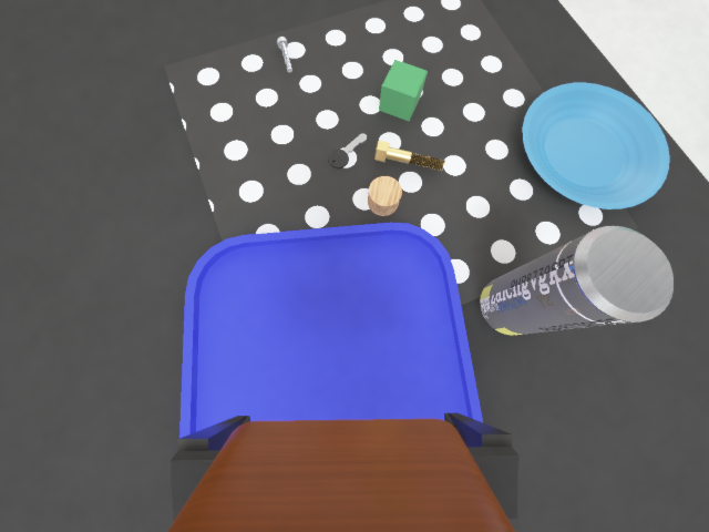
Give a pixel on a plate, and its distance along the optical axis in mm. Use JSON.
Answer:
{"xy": [596, 145], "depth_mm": 339}

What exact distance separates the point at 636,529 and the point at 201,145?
51.6cm

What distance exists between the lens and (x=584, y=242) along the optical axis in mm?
173

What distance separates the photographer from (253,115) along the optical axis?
34.5 centimetres

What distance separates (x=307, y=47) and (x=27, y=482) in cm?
48.8

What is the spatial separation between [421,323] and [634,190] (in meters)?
0.252

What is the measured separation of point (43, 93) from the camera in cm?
34.9

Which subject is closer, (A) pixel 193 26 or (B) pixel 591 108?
(B) pixel 591 108

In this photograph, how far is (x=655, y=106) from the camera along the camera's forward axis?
60.06 inches

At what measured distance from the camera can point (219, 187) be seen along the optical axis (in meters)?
0.321

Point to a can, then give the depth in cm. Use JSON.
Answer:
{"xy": [583, 285], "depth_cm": 16.7}

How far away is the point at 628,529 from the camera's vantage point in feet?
0.829

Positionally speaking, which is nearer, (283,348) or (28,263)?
(283,348)

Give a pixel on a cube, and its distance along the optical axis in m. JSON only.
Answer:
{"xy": [401, 90], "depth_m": 0.314}

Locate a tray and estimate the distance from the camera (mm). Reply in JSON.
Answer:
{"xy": [326, 329], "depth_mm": 283}

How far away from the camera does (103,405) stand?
10.55 inches

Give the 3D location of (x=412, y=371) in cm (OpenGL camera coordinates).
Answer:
(5.0, -9.2, -27.6)

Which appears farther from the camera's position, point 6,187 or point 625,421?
point 6,187

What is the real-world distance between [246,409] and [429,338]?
16.7 centimetres

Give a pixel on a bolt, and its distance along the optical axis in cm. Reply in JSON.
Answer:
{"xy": [406, 156], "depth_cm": 31.9}

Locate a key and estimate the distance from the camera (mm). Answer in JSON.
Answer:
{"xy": [342, 154], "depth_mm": 331}

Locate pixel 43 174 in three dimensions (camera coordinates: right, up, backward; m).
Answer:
(-0.315, 0.093, -0.323)

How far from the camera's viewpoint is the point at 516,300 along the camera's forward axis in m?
0.229
